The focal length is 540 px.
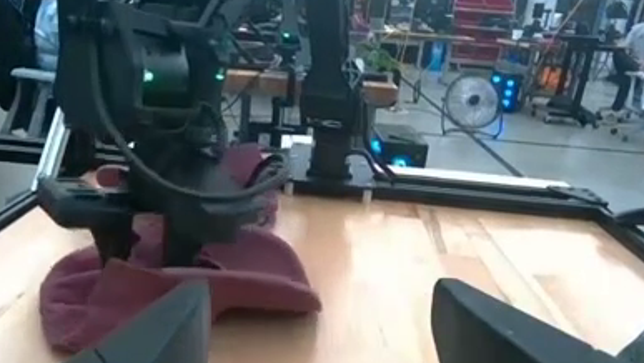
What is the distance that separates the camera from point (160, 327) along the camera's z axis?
0.078 m

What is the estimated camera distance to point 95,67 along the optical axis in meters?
0.324

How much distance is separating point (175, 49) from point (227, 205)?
4.49 inches

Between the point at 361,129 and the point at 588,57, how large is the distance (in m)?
4.384

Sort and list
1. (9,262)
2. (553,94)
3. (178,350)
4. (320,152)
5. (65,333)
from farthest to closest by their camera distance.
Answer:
(553,94) > (320,152) > (9,262) > (65,333) > (178,350)

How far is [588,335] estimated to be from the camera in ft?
1.558

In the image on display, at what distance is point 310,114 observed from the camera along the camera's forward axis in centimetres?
73.5

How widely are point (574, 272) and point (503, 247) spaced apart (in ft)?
0.259

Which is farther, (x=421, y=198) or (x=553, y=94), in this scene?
(x=553, y=94)

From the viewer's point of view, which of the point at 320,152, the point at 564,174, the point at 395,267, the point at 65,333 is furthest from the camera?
the point at 564,174

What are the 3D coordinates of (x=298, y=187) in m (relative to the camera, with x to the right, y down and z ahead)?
(-0.035, 0.009, 0.753)

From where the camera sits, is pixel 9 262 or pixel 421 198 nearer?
pixel 9 262

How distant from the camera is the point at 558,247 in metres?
0.665

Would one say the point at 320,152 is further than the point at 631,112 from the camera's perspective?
No

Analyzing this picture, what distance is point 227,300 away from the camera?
1.357 ft

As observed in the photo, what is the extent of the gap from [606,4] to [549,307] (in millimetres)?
4623

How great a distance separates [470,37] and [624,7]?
1247 millimetres

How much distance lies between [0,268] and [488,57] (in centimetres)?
426.1

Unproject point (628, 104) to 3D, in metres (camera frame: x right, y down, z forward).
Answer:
(2.462, -0.616, 4.686)

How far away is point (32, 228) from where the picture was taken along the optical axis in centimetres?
55.6

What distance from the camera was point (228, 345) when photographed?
15.57 inches

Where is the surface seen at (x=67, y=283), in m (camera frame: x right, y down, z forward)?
(-0.205, 0.082, 0.408)

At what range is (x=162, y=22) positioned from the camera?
0.351 meters
